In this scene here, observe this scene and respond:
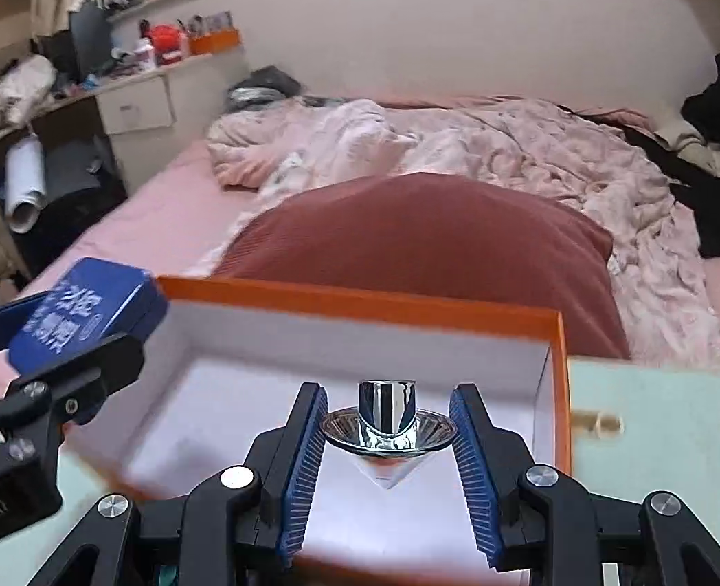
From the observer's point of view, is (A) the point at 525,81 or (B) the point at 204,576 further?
(A) the point at 525,81

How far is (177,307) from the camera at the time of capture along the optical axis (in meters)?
0.250

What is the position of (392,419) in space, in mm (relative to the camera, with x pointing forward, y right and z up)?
(110, 9, -34)

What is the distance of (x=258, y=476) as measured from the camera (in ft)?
0.235

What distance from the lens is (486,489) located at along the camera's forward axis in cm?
7.0

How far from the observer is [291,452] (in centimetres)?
8.1

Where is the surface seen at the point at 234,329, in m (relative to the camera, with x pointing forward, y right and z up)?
(0.247, -0.076, -0.022)

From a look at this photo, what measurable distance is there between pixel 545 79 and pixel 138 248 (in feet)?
3.938

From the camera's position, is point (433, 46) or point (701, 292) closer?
point (701, 292)

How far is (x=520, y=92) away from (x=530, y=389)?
47.96 inches

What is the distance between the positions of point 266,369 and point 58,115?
1937 millimetres

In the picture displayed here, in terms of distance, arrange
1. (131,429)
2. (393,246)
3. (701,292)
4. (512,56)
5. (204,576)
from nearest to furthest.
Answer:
(204,576) → (131,429) → (393,246) → (701,292) → (512,56)

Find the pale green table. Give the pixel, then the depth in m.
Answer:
(696, 448), 0.179 m

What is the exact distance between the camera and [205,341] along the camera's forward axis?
0.260 m

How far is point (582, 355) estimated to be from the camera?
0.256m

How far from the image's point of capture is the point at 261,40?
4.454 feet

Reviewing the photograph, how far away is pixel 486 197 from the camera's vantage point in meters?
0.333

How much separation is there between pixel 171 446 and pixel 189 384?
4.5 centimetres
